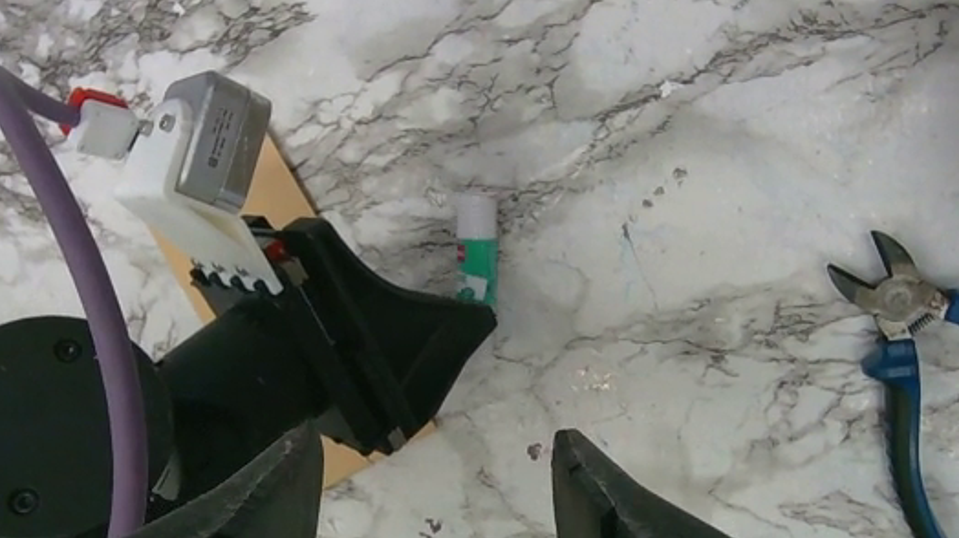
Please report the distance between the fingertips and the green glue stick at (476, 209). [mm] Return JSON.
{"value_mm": 229}
